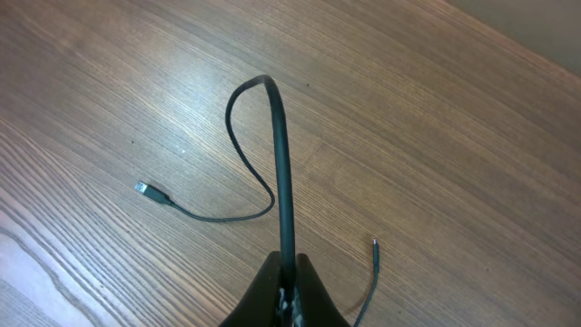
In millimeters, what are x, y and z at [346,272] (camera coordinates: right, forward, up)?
(68, 362, -133)

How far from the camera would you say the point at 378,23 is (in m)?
0.425

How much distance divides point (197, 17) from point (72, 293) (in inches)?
15.80

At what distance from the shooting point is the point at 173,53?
0.417 m

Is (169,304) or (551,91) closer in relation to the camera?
(169,304)

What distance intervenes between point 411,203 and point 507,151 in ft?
0.495

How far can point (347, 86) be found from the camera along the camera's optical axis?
1.335 ft

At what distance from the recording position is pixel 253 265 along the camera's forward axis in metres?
0.363

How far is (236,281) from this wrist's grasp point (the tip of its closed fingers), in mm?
294

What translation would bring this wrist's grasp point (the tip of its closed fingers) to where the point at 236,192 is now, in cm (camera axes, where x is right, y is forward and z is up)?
(-7.0, 28.5, -0.2)

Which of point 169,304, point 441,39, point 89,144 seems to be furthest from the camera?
point 441,39

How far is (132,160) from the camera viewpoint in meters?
0.387

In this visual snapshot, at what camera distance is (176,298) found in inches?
14.02

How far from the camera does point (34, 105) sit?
1.319 ft

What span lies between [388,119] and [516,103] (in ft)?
0.595

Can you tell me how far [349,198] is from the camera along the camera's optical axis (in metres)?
0.378

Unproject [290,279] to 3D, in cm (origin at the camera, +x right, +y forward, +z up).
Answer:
(0.0, 8.4, -3.3)

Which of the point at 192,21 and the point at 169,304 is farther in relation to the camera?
the point at 192,21

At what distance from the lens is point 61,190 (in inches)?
14.96

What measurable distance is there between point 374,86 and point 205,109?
9.21 inches

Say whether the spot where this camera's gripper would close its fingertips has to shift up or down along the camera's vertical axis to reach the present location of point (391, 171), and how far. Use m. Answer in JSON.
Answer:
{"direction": "up", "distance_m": 0.025}

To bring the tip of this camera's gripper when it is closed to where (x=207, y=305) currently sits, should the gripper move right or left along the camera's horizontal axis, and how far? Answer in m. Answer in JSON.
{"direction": "left", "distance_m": 0.101}

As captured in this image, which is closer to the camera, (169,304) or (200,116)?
(169,304)

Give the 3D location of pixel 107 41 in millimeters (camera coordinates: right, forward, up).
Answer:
(-265, 420, 177)

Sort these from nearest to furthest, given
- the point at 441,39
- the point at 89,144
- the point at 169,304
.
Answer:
the point at 169,304
the point at 89,144
the point at 441,39

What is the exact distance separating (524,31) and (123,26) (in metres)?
0.580

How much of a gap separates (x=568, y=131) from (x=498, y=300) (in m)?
0.247
